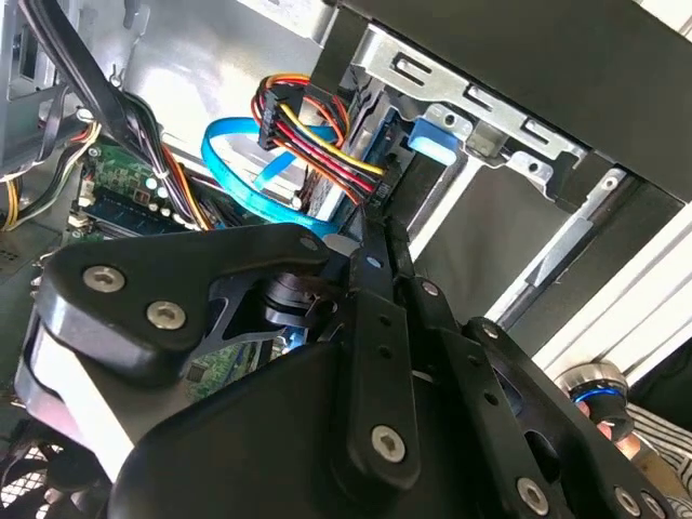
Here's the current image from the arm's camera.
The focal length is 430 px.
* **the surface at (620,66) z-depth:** 121 mm
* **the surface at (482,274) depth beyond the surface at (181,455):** 176 mm
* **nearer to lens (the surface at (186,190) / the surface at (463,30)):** the surface at (463,30)
